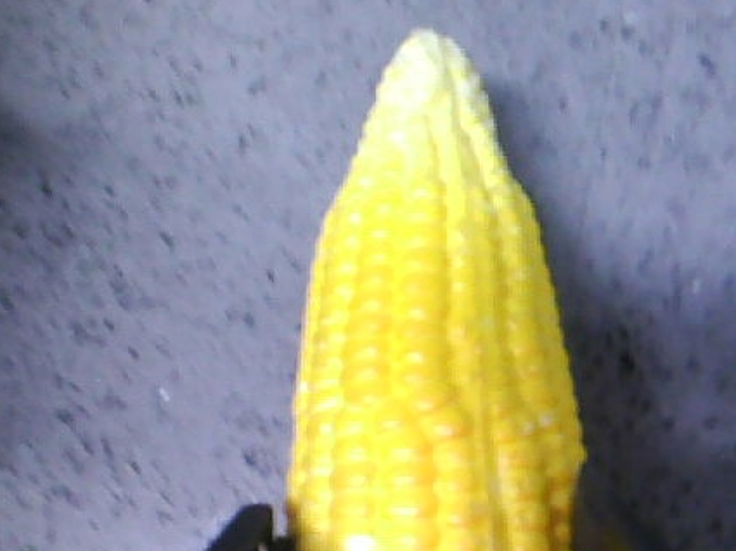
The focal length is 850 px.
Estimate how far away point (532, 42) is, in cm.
18.4
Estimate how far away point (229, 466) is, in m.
0.173
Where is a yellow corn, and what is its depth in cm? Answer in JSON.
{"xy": [437, 454], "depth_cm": 10.2}
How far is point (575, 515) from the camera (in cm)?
10.4
